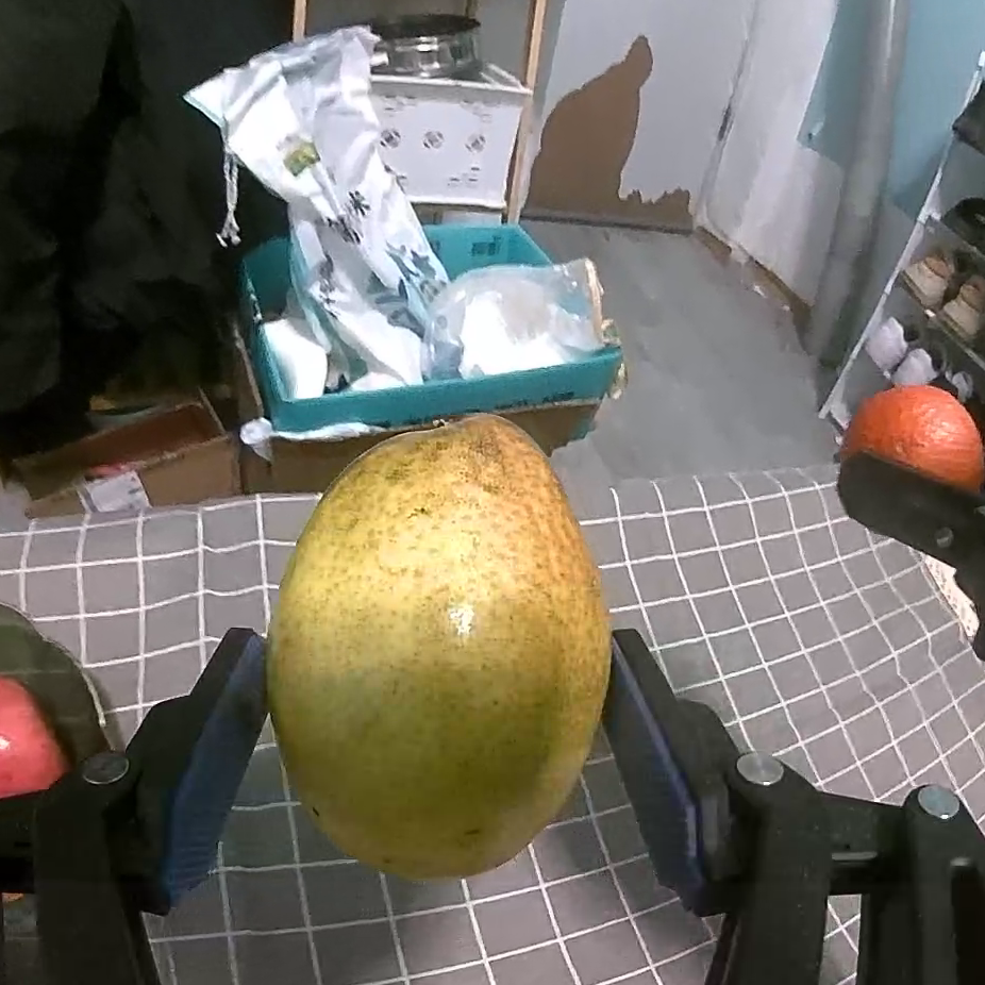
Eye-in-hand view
Operator: Say the round orange tangerine located at <916, 432> is blown rightward. Does it drift toward the edge or the middle of the image?
Robot: The edge.
Operator: To get the round orange tangerine located at <916, 432> more centred, should the arm rotate the camera a bit left?
Robot: No.
